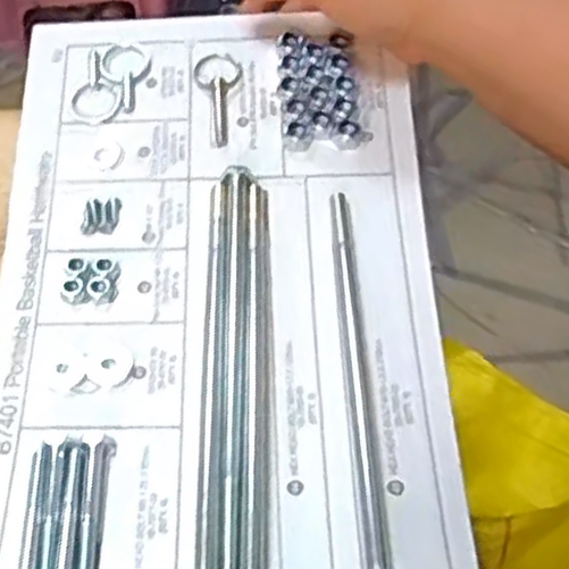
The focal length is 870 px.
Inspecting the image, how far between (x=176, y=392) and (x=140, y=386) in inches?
0.70

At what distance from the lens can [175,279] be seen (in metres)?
0.451

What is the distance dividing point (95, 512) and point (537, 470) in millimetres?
611

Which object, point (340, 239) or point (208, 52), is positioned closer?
point (340, 239)

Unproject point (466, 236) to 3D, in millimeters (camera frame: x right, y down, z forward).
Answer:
(300, -78, 1500)

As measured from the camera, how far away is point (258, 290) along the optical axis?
0.446 metres

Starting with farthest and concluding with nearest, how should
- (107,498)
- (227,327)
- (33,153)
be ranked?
1. (33,153)
2. (227,327)
3. (107,498)

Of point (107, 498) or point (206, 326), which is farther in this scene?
point (206, 326)

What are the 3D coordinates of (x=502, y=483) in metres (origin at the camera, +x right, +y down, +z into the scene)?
(0.213, 0.196, 0.873)

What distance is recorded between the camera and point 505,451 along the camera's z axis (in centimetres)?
87.6

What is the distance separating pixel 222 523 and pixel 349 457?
0.219ft

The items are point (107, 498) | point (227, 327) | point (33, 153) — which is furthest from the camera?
point (33, 153)

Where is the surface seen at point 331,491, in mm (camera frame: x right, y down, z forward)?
(20, 91, 381)

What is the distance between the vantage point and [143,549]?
0.359 meters

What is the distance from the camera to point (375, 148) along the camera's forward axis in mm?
501

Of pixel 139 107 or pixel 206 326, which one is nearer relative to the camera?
pixel 206 326

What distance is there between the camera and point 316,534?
36.7 cm

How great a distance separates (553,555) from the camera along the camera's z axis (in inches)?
31.55

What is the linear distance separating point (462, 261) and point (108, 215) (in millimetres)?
1073

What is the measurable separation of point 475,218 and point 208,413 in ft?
3.886

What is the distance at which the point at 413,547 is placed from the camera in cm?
36.5

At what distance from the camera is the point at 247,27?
542 millimetres

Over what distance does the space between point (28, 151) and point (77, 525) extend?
23.4 cm
